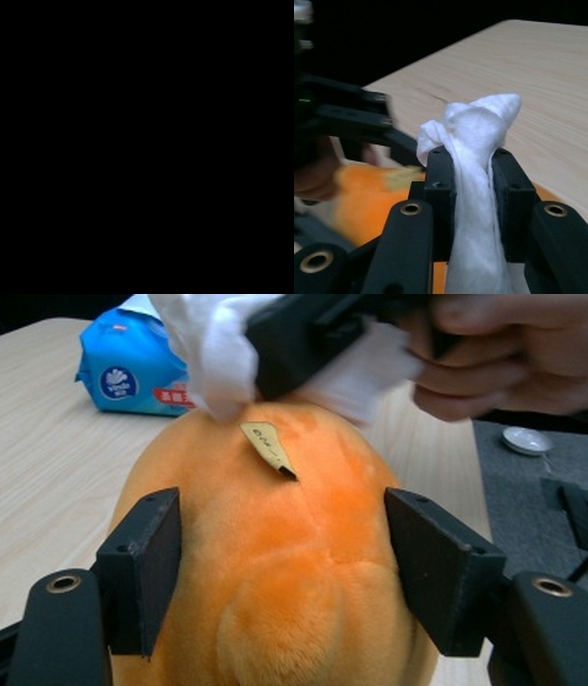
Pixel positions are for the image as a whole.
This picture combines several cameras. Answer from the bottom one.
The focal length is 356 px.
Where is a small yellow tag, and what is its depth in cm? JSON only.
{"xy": [268, 450], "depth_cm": 8.5}
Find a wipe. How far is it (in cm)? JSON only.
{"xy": [216, 350], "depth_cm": 9.1}
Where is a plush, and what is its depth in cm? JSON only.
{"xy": [288, 621], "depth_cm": 7.1}
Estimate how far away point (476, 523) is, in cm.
22.1
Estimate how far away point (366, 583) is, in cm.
7.9
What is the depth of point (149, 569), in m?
0.070
